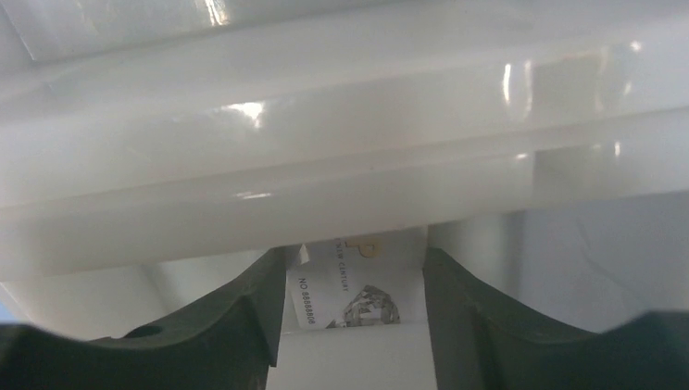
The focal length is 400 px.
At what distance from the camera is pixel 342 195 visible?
80mm

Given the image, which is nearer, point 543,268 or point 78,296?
point 78,296

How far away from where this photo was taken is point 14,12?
0.126m

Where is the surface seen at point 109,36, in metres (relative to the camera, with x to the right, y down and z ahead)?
(-0.072, -0.049, 0.127)

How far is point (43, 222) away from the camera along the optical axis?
0.085 m

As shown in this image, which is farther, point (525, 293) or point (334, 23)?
point (525, 293)

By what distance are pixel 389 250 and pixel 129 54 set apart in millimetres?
105

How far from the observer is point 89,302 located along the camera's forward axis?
13.5 cm

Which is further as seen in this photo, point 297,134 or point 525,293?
point 525,293

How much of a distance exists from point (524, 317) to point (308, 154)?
5.3 cm

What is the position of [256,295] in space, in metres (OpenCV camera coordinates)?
(-0.022, 0.025, 0.099)

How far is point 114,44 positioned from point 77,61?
0.012 m

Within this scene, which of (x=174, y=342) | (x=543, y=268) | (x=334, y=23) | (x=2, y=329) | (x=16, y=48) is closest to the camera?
(x=2, y=329)

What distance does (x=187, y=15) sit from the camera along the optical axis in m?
0.123

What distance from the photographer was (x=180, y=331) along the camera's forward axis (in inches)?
2.88

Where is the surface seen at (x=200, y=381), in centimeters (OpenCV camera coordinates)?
(-2.3, 3.0, 6.5)

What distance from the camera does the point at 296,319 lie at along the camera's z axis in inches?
6.56

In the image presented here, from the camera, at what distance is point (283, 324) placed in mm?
168

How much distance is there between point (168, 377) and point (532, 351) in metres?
0.048

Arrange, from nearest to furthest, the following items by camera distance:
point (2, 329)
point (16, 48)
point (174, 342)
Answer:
point (2, 329) → point (174, 342) → point (16, 48)

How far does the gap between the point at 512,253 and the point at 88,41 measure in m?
0.162

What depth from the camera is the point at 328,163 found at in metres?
0.078

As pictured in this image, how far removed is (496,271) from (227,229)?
4.43 inches
